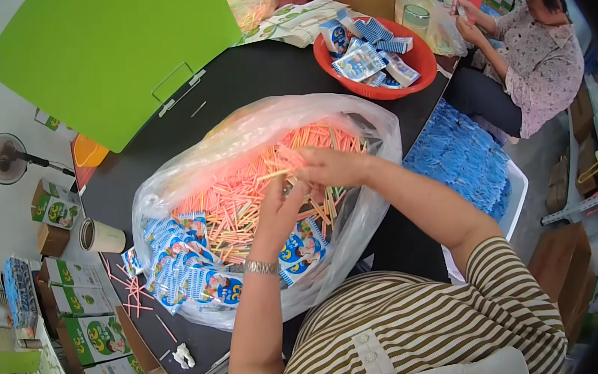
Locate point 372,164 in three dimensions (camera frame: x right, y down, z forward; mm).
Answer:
(101, -30, 305)

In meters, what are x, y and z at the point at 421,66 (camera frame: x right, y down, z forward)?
(0.308, -0.287, 0.446)

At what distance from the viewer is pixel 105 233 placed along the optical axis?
422 mm

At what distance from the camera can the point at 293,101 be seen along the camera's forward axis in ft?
1.236

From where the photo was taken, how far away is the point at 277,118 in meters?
0.384

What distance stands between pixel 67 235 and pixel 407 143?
2.543 metres

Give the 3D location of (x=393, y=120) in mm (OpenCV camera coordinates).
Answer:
(154, -105, 337)

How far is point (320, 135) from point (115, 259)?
0.654 metres

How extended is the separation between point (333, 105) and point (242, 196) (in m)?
0.252

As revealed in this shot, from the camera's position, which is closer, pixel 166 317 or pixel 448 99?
pixel 166 317

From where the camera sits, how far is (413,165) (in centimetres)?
60.7

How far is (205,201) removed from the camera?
0.478 meters

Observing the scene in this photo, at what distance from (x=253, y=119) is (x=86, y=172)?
0.778 m

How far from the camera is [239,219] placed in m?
0.462

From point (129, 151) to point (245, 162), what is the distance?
1.539 feet

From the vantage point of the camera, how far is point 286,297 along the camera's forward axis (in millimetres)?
393

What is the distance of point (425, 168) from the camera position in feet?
1.995

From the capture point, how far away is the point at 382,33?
0.426 metres

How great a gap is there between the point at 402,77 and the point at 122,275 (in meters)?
0.868
